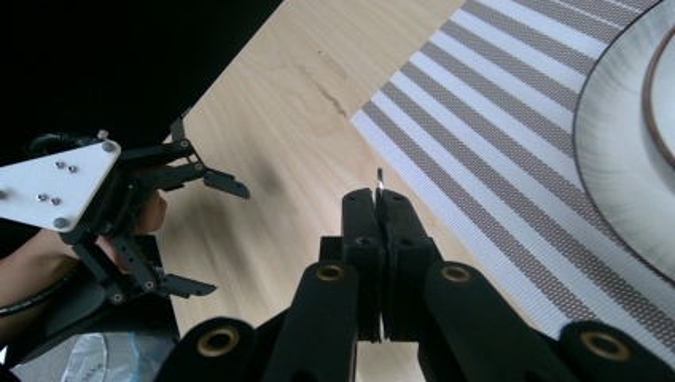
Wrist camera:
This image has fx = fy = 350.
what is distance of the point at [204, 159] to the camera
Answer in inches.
The camera is separated from the point at [204, 159] by 16.0 inches.
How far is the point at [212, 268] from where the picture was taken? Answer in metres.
Along the camera's viewing axis, the point at [212, 268] is 0.344 metres out.
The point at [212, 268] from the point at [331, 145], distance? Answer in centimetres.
The real-world distance between the point at [212, 268] and the point at [331, 145] is approximately 17.1 centimetres.
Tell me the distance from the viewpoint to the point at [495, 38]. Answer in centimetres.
The point at [495, 38] is at a depth of 25.5 centimetres.
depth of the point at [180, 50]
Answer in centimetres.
Along the camera's viewing axis, the point at [180, 50] is 48.6 centimetres out.
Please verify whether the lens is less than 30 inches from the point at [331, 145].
Yes
